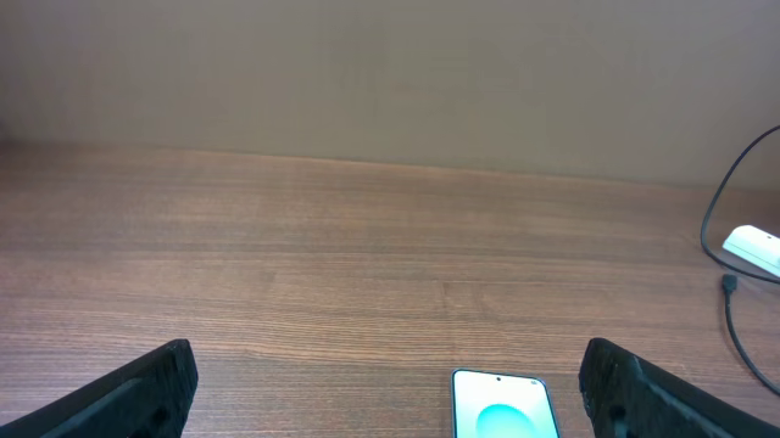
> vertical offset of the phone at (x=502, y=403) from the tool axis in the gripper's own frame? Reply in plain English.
The phone at (x=502, y=403) is 0.16 m down.
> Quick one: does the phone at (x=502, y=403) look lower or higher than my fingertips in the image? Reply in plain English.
The phone at (x=502, y=403) is lower in the image.
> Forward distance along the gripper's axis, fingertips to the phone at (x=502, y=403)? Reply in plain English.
Approx. 0.12 m.
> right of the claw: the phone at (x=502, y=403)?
Yes.
